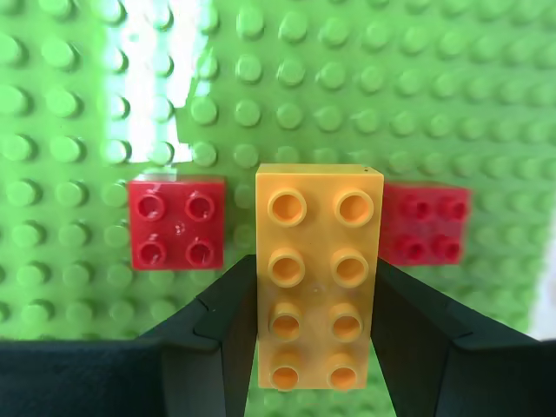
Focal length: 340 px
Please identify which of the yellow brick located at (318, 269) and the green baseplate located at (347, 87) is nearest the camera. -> the yellow brick
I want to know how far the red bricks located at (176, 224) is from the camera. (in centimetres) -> 12.1 cm
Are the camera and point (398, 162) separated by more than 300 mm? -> nope
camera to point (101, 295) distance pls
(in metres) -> 0.144 m
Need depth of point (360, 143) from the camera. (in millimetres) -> 145 mm
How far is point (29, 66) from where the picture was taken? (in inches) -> 4.7 in
